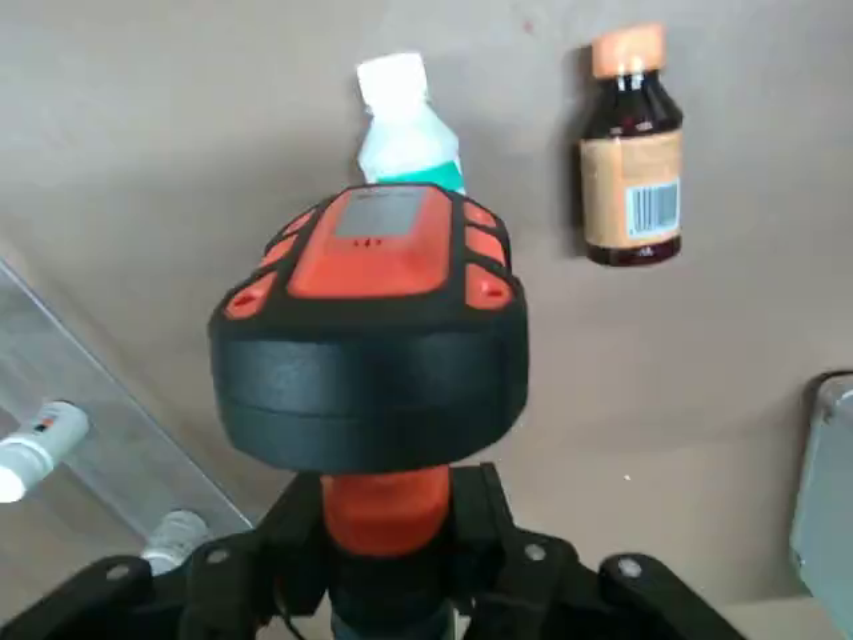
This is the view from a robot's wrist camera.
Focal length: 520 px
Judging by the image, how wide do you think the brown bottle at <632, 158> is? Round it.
Close to 4 centimetres.

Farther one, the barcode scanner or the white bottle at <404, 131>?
The white bottle is the farther one.

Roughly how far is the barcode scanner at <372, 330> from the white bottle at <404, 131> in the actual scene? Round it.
approx 16 centimetres

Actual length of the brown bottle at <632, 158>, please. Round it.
It comes to about 10 centimetres.

